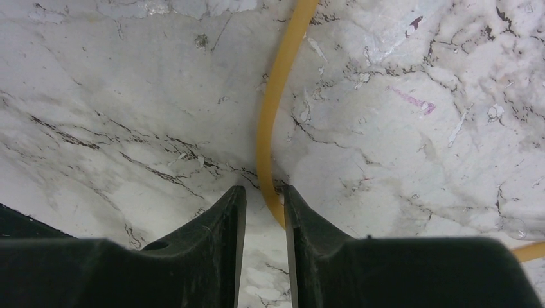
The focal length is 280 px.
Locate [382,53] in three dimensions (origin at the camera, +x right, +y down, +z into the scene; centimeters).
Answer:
(4.5, -4.2, 11.5)

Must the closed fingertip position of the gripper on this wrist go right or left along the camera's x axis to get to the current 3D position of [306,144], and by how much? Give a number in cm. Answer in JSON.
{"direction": "right", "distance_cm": 2.1}

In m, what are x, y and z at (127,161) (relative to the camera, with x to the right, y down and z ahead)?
(-0.074, 0.003, 0.140)

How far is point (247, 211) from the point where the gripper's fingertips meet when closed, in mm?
20

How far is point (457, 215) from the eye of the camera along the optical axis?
6.50 inches

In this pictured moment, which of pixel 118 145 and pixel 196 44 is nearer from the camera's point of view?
pixel 196 44

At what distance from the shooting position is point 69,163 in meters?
0.140

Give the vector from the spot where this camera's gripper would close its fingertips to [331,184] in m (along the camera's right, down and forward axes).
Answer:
(0.036, -0.003, 0.001)

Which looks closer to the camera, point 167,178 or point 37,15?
point 37,15

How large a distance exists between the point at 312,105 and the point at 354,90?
0.020 meters

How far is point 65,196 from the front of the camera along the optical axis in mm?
152

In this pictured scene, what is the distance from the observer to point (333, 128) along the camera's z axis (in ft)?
0.435

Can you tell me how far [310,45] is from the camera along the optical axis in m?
0.112

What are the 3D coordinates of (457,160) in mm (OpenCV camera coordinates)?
(95, 3, 144)

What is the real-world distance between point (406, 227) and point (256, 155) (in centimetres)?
10.5

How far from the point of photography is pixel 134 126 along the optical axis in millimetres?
130

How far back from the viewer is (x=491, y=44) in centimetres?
11.3

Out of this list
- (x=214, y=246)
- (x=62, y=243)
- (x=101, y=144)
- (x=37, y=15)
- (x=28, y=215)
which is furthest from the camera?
(x=28, y=215)

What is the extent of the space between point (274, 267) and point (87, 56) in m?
0.158

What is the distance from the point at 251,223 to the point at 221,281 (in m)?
0.086

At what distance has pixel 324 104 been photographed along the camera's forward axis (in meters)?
0.126

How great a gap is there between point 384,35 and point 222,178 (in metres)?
0.100

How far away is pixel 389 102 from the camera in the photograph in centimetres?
12.6

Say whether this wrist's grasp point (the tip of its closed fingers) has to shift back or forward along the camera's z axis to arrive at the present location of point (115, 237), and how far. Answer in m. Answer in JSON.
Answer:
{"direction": "forward", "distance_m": 0.020}

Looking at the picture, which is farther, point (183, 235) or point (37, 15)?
point (37, 15)

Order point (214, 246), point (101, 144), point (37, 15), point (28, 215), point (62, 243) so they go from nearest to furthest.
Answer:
1. point (62, 243)
2. point (214, 246)
3. point (37, 15)
4. point (101, 144)
5. point (28, 215)
